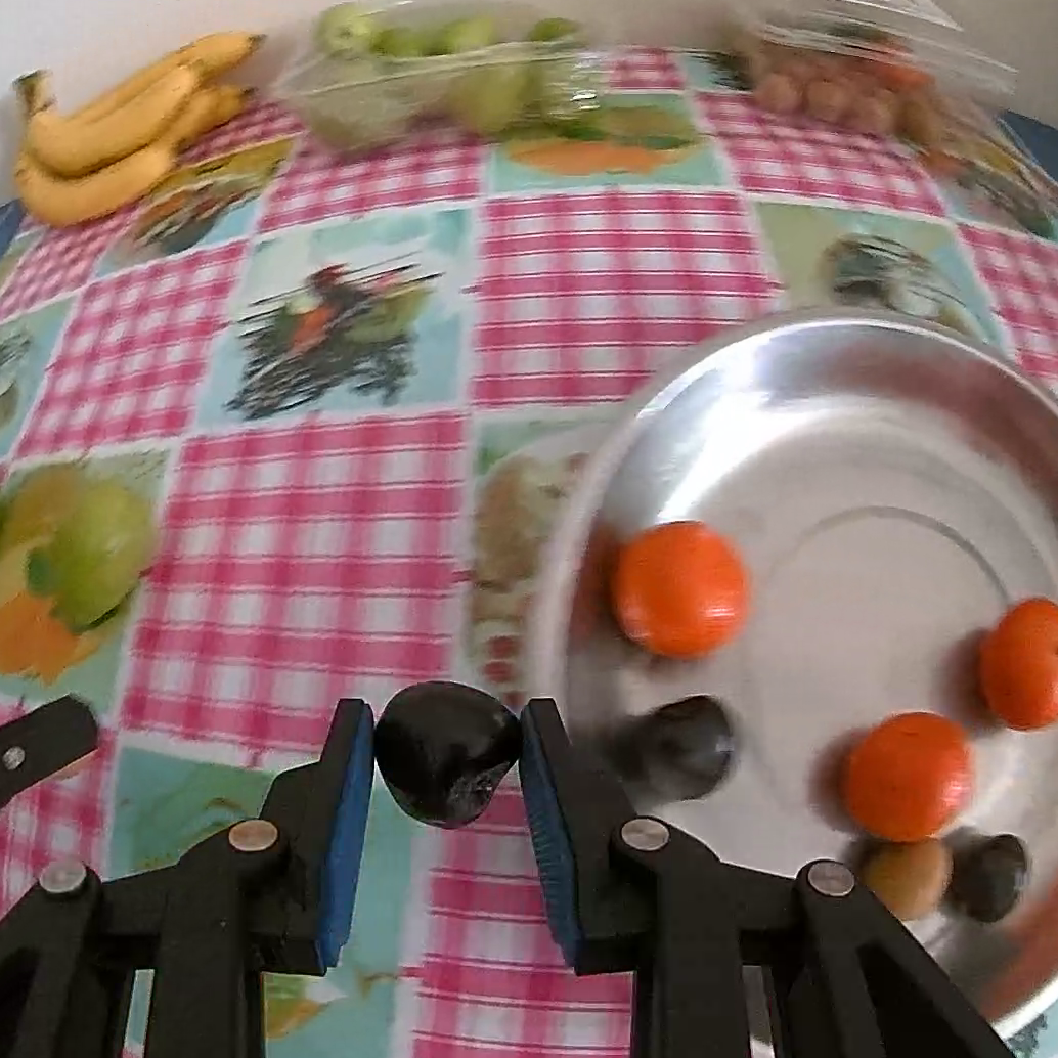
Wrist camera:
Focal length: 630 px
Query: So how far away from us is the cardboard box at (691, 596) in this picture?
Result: not in frame
